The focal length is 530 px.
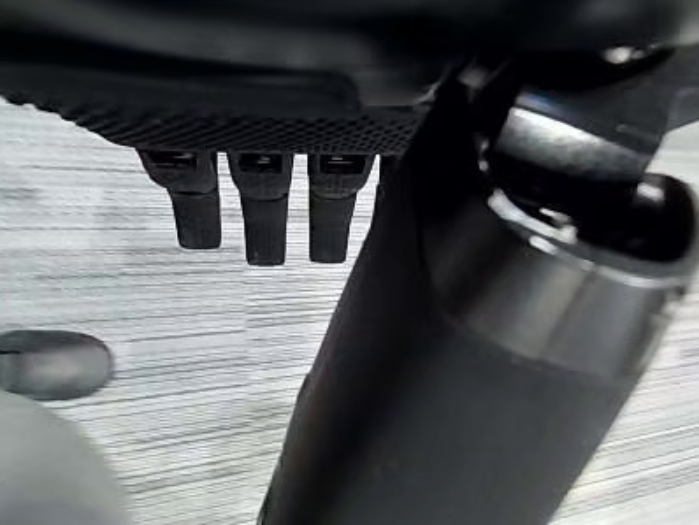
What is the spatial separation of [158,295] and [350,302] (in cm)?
54.3

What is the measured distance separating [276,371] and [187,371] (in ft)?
0.34

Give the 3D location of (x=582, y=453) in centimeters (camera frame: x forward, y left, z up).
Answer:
(6.8, -2.8, -2.3)

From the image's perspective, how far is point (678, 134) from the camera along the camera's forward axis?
90.7 cm

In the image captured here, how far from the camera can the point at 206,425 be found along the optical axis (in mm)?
597

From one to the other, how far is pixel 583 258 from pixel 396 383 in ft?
0.08

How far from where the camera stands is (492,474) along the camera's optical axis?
0.219 ft

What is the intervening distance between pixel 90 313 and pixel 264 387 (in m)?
0.21

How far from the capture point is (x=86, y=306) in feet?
1.78

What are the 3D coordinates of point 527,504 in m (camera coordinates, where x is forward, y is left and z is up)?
(0.069, -0.022, -0.030)

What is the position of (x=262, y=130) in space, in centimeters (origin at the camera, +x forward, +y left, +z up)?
(8.0, 1.3, 2.0)

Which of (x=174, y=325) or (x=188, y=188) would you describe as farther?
(x=174, y=325)

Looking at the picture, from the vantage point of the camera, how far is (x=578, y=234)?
0.06m

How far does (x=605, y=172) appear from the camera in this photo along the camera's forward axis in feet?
0.20

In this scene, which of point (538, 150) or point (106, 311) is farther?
point (106, 311)

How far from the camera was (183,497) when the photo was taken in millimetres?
589

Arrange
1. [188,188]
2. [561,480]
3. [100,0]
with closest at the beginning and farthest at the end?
[100,0]
[561,480]
[188,188]

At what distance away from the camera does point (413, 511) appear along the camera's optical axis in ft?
0.23

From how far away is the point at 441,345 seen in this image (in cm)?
6.0

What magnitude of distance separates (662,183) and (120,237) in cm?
56.3

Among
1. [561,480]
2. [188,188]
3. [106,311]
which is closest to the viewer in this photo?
[561,480]

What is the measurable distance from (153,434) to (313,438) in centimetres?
56.5
